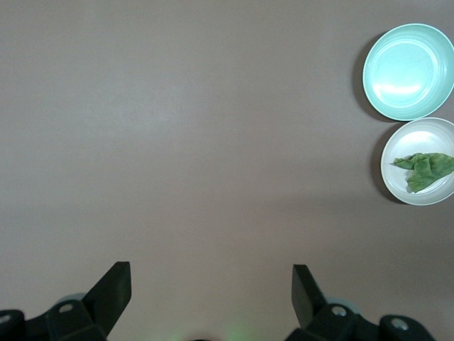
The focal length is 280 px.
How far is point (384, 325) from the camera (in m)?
0.096
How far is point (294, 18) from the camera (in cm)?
59.3
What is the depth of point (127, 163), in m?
0.649
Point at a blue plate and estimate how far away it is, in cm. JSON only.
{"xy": [408, 65], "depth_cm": 59.9}
